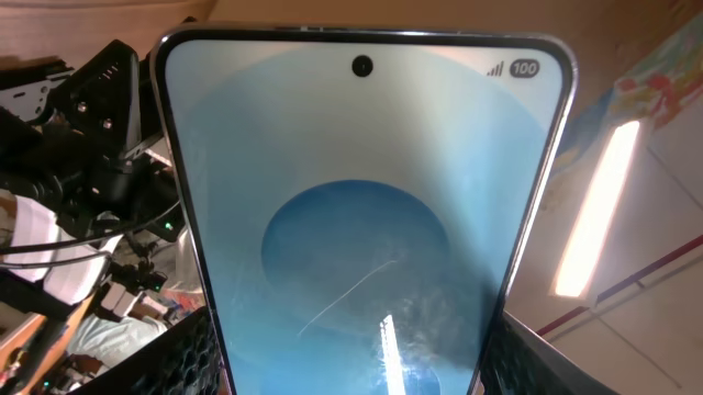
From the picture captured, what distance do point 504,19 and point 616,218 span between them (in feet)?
6.657

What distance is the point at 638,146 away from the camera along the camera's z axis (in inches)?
78.90

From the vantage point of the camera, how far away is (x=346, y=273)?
8.0cm

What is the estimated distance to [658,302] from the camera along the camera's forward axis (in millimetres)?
2025

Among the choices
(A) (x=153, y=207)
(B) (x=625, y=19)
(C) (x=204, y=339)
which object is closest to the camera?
(C) (x=204, y=339)

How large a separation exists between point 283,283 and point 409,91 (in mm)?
49

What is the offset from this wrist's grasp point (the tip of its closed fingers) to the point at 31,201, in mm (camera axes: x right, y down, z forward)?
(-340, -31, 279)

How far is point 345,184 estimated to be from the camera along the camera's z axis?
0.229ft

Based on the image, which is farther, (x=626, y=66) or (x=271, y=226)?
(x=626, y=66)

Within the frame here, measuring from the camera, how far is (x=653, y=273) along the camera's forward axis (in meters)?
2.032

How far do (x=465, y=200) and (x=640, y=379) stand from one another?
292.5 centimetres

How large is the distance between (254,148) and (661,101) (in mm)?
2562

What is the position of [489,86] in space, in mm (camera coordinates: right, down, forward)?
(23, -19, 60)

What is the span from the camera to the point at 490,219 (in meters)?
0.072

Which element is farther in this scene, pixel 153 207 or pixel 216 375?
pixel 153 207

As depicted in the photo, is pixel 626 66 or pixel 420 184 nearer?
pixel 420 184

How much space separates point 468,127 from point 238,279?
0.058 m

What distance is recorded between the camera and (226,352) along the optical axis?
0.091 meters

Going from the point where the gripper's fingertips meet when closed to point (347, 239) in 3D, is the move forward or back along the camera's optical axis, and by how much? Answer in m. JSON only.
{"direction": "back", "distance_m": 0.020}

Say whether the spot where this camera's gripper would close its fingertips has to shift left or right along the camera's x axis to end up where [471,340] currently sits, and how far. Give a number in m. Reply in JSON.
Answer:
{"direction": "right", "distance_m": 0.031}

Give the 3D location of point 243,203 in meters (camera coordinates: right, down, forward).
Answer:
(-0.022, 0.001, 0.072)

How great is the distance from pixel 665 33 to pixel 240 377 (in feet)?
3.058

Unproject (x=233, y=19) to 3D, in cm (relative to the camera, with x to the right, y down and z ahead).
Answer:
(-27.0, -40.8, 80.3)

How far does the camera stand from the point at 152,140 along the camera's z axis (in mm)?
305

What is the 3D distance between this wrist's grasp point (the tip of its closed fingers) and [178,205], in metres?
0.345

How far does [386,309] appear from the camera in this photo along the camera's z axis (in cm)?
8.4

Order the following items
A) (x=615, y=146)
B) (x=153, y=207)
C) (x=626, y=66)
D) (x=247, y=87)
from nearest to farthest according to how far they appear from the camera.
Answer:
(x=247, y=87), (x=153, y=207), (x=626, y=66), (x=615, y=146)
